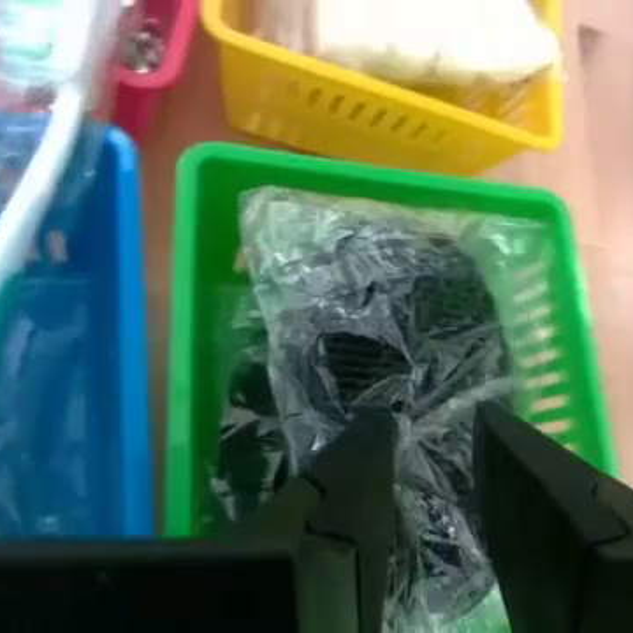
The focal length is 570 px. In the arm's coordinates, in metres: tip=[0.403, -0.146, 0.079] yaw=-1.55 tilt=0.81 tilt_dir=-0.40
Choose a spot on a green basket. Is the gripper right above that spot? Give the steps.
Green basket: pixel (382, 378)
Spot straight below the gripper: (310, 470)
Error right in the image ~ 0.006 m
Error up in the image ~ 0.020 m
Image right, in the arm's axes = (cos(yaw), sin(yaw)) = (cos(-1.55), sin(-1.55)) = (0.021, -1.000)
Image up, in the arm's axes = (-sin(yaw), cos(yaw)) = (1.000, 0.021)
Move = error right * image right + error up * image up = 0.006 * (0.021, -1.000) + 0.020 * (1.000, 0.021) = (0.020, -0.006) m
New position = tip + move = (0.403, -0.146) + (0.020, -0.006) = (0.423, -0.152) m
Length of the move = sqrt(0.020**2 + (-0.006)**2) = 0.021 m
Lined up (within 0.02 m)? 0.021 >= 0.02, so no
